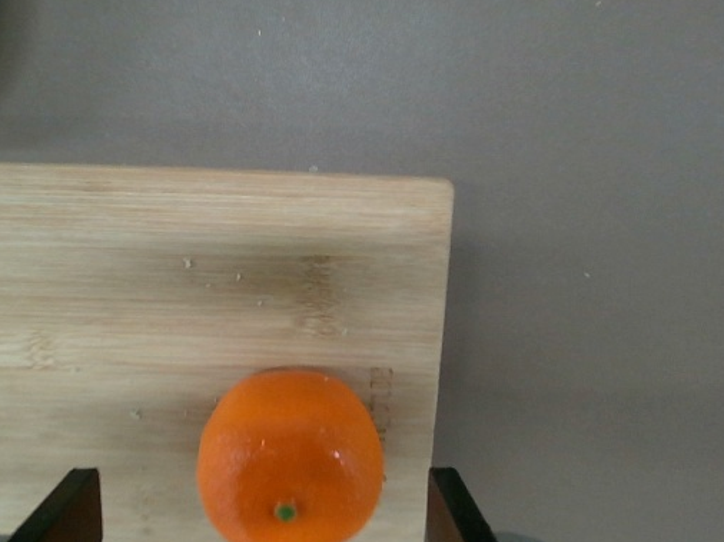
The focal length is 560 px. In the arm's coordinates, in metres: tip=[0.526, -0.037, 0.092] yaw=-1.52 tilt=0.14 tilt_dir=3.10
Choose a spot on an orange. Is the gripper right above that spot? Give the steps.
Orange: pixel (292, 465)
Spot straight below the gripper: (274, 411)
Error right in the image ≈ 0.007 m
Error up in the image ≈ -0.014 m
Image right, in the arm's axes = (cos(yaw), sin(yaw)) = (cos(-1.52), sin(-1.52)) = (0.051, -0.999)
Image up, in the arm's axes = (-sin(yaw), cos(yaw)) = (0.999, 0.051)
Move = error right × image right + error up × image up = 0.007 × (0.051, -0.999) + (-0.014) × (0.999, 0.051) = (-0.014, -0.008) m
New position = tip + move = (0.526, -0.037) + (-0.014, -0.008) = (0.512, -0.045) m
Length of the move = √((-0.014)² + (-0.008)²) = 0.016 m
Lined up (within 0.02 m)? 0.016 < 0.02, so yes
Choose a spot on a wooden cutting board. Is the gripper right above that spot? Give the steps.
Wooden cutting board: pixel (126, 323)
Spot straight below the gripper: (274, 411)
Error right in the image ≈ -0.067 m
Error up in the image ≈ 0.021 m
Image right, in the arm's axes = (cos(yaw), sin(yaw)) = (cos(-1.52), sin(-1.52)) = (0.051, -0.999)
Image up, in the arm's axes = (-sin(yaw), cos(yaw)) = (0.999, 0.051)
Move = error right × image right + error up × image up = -0.067 × (0.051, -0.999) + 0.021 × (0.999, 0.051) = (0.018, 0.068) m
New position = tip + move = (0.526, -0.037) + (0.018, 0.068) = (0.544, 0.031) m
Length of the move = √(0.018² + 0.068²) = 0.070 m
Lined up (within 0.02 m)? 0.070 ≥ 0.02, so no
